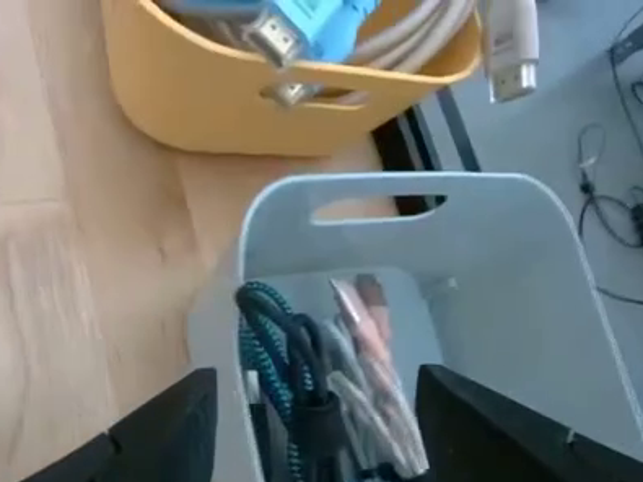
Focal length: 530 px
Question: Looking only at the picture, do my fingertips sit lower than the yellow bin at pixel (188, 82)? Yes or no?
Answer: Yes.

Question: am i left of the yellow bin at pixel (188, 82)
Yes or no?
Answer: no

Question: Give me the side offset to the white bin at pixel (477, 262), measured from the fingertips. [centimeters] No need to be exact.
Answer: My estimate is 8 cm right.

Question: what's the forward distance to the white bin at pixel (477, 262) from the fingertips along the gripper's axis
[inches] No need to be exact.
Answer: About 5 in along the axis.

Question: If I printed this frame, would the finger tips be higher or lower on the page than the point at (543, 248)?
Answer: In the frame, the finger tips appear lower than the point at (543, 248).

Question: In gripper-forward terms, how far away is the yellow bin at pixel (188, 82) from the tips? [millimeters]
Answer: 95 mm or so.

